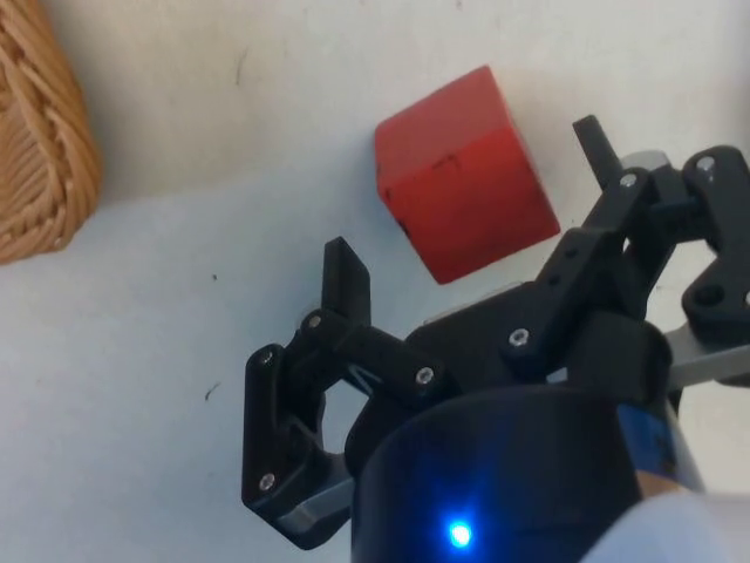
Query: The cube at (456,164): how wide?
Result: ~4.8 cm
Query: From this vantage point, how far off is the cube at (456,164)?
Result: ~23.1 cm
